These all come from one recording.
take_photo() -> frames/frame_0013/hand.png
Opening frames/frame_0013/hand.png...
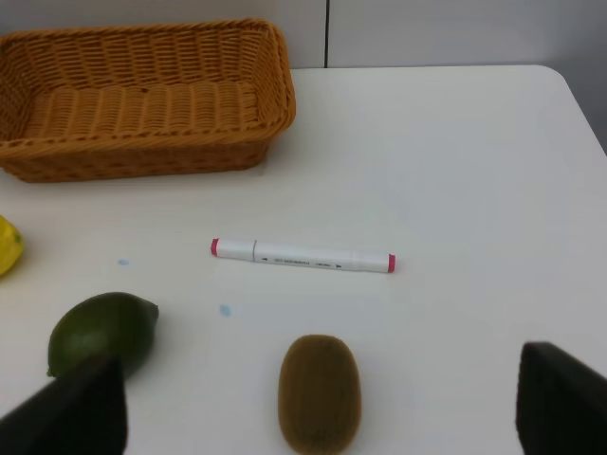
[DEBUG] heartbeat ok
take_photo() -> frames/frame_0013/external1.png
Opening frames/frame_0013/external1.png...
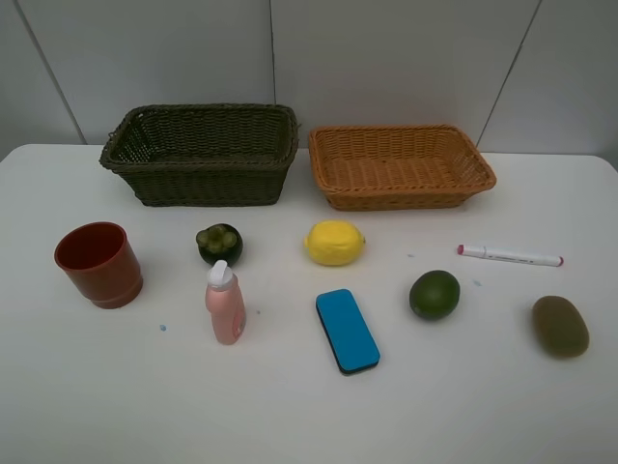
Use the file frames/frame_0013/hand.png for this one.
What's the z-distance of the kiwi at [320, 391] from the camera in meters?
0.358
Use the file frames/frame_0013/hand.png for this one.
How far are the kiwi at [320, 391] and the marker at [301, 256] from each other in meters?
0.143
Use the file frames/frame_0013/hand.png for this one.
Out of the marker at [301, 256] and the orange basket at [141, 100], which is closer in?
marker
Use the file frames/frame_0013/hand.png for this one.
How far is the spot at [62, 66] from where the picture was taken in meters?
0.615
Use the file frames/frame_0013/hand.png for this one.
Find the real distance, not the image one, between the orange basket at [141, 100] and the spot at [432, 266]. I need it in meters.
0.359
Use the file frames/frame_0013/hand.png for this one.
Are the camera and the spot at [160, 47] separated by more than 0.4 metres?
Yes
